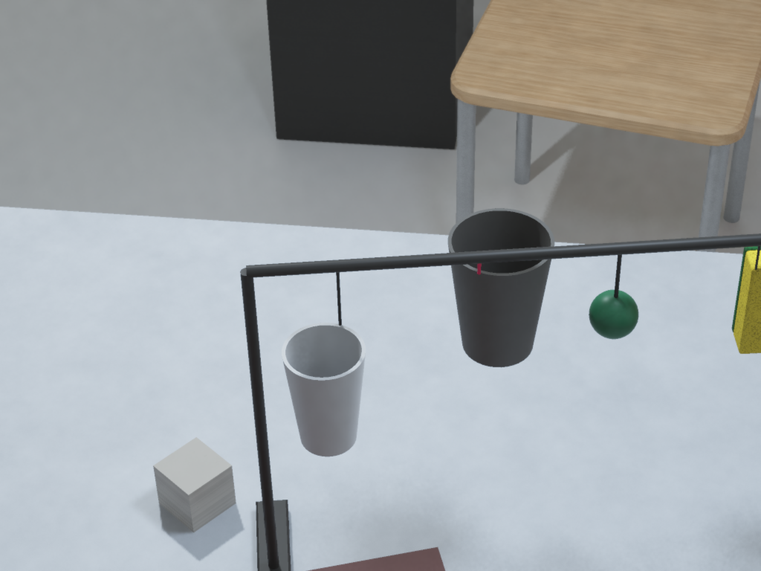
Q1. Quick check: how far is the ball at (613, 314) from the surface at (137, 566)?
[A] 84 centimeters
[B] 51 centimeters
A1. [B]

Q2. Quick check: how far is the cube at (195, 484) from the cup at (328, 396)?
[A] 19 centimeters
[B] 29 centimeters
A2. [B]

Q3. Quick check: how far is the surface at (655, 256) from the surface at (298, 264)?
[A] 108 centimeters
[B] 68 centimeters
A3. [B]

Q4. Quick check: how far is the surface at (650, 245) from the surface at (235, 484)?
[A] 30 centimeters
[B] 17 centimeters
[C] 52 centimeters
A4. [C]

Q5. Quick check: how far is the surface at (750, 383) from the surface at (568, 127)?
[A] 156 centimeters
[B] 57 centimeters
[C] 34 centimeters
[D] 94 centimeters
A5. [A]

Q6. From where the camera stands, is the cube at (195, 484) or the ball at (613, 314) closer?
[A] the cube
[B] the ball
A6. [B]

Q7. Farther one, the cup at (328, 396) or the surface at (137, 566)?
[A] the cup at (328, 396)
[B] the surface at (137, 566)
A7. [B]

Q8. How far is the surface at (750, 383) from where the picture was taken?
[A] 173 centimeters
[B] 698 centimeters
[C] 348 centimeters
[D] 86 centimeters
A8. [A]

